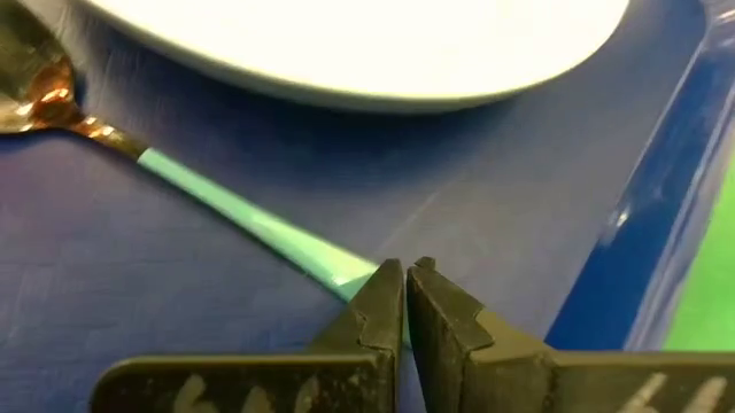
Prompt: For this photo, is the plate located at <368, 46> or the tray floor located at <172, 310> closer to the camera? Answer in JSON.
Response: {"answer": "tray floor"}

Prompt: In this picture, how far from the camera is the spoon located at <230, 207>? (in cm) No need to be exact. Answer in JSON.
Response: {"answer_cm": 12}

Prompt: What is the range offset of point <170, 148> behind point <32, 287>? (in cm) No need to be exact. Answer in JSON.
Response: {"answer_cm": 2}

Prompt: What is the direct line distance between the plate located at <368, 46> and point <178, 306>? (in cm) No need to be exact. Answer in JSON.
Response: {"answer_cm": 10}

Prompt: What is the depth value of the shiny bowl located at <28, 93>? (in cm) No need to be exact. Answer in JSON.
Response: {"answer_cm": 11}

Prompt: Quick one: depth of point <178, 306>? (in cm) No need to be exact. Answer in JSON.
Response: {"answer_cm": 11}

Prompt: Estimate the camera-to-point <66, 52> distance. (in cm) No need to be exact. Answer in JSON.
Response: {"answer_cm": 12}

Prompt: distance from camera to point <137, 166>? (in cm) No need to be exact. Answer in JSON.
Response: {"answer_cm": 12}

